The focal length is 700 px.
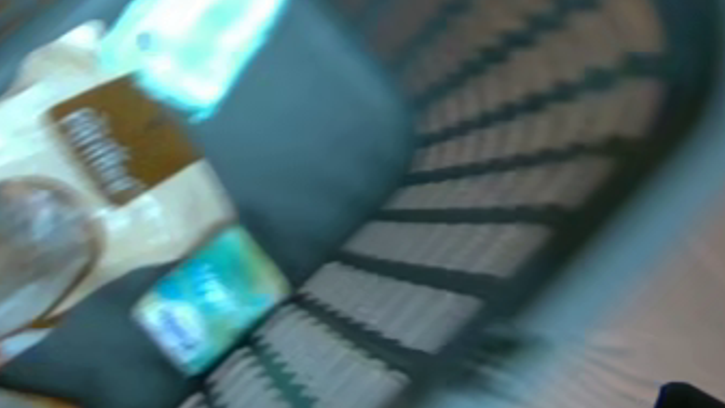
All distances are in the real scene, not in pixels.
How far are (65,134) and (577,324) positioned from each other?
0.299 meters

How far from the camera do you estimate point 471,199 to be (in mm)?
331

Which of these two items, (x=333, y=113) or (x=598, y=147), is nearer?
(x=598, y=147)

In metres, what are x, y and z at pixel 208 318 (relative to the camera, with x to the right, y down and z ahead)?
(-0.089, 0.065, 0.398)

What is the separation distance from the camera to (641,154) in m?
0.240

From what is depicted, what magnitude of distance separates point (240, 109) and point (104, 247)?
4.69 inches

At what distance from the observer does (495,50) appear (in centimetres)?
35.1

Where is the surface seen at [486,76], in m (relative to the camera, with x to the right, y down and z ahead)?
(0.064, -0.067, 0.370)

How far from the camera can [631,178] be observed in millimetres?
233

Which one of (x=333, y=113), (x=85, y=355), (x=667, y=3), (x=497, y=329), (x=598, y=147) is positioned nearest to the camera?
(x=497, y=329)

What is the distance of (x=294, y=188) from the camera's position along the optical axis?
44.4 centimetres

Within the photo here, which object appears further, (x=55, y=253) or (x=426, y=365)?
(x=55, y=253)

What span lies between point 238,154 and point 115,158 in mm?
77

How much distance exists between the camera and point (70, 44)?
412mm

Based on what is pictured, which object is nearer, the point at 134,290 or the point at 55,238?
the point at 55,238

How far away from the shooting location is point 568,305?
206mm

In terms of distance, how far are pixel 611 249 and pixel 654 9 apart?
0.102 meters

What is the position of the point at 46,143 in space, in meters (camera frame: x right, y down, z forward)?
(-0.177, -0.034, 0.379)

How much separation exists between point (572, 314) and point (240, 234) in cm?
24.8

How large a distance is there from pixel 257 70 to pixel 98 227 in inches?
5.53

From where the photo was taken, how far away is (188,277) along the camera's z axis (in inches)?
15.73

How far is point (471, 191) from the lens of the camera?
1.125 feet

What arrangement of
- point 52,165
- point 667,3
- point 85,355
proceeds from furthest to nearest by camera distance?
point 85,355
point 52,165
point 667,3
